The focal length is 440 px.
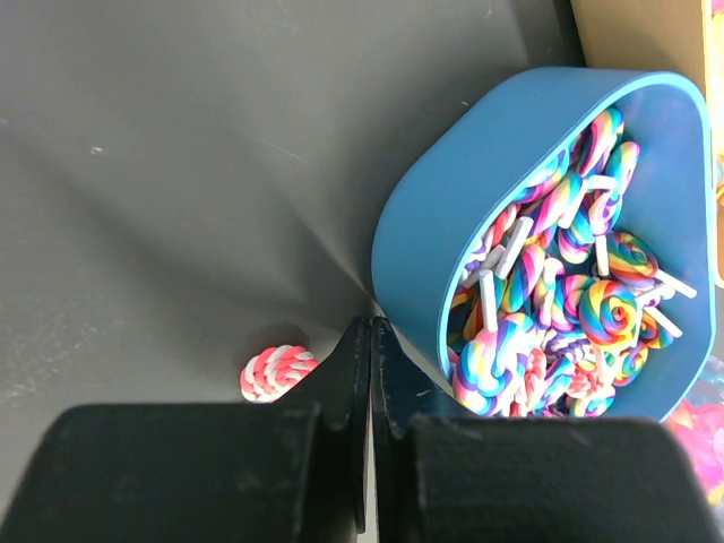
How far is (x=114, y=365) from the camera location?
114mm

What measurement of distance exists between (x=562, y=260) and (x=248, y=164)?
0.383 ft

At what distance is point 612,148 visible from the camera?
5.30 inches

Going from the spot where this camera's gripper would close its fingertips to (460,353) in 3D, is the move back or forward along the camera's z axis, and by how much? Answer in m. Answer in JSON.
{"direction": "back", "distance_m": 0.039}

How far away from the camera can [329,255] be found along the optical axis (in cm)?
13.1

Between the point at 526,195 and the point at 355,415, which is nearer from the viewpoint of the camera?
the point at 355,415

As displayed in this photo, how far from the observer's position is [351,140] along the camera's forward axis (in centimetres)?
11.8

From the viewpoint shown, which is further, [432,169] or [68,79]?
[432,169]

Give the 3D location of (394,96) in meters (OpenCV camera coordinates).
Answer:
(0.007, -0.047, 0.118)

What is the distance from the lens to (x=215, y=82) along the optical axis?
0.097m

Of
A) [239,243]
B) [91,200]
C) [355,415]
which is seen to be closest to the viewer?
[355,415]

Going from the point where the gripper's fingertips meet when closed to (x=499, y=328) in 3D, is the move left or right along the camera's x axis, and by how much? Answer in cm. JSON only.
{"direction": "right", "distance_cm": 3.3}

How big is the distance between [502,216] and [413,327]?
40 mm

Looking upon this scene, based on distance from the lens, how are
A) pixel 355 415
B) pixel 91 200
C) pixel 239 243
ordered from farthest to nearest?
pixel 239 243 → pixel 91 200 → pixel 355 415

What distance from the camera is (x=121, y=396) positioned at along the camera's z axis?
0.390 ft

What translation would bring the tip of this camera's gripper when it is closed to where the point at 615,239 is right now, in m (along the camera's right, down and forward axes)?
(0.096, -0.032, 0.021)

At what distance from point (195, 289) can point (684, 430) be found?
0.256 meters

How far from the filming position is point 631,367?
202 mm

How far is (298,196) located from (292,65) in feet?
0.105

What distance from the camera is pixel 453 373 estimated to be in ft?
0.362

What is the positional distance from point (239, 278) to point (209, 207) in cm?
2.2

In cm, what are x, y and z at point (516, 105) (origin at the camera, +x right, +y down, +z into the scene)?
(3.8, -4.2, 11.2)

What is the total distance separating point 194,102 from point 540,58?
4.09 inches

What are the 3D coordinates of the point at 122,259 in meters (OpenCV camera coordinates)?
(-0.058, -0.003, 0.104)

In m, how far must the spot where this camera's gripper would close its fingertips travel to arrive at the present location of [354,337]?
0.029

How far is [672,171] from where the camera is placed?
139 millimetres

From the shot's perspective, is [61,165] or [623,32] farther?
[623,32]
